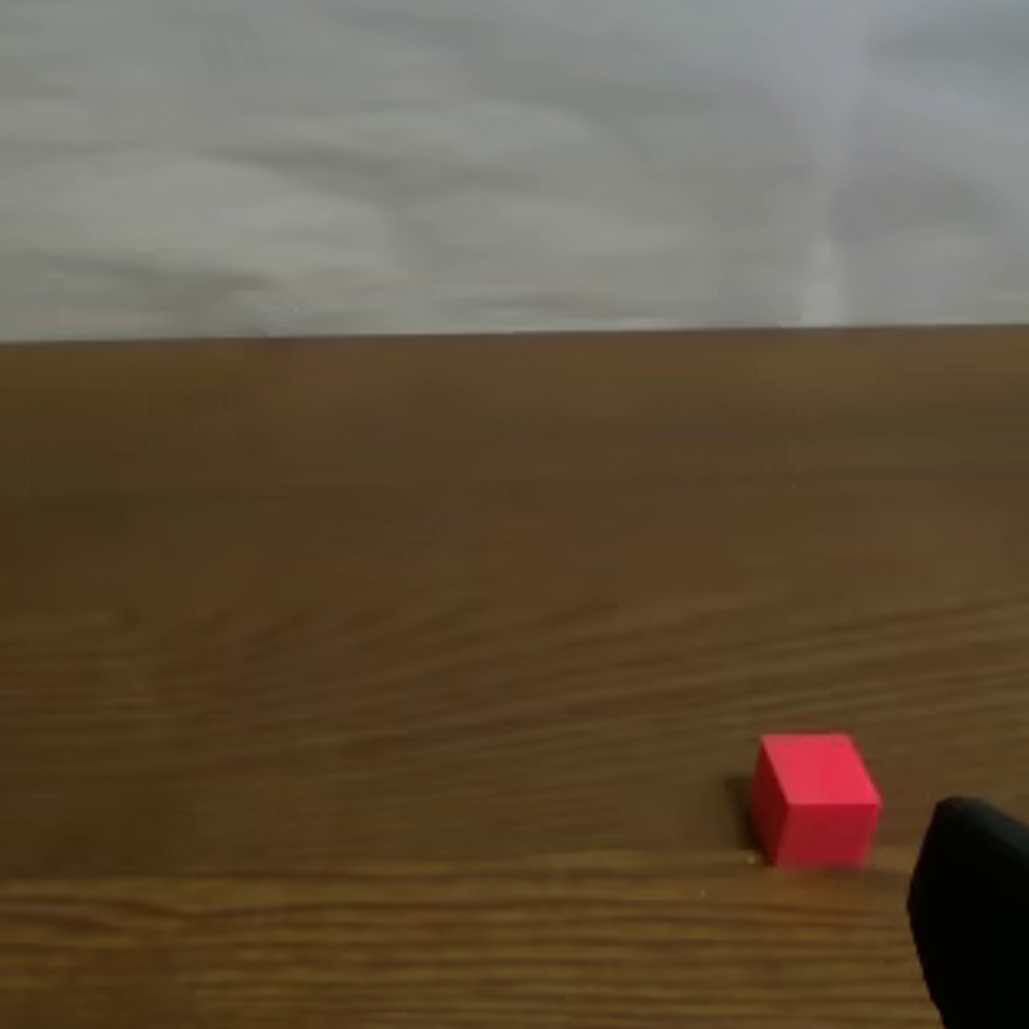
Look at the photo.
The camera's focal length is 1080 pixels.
To grasp the red cube, the gripper must open about 3.4 cm.
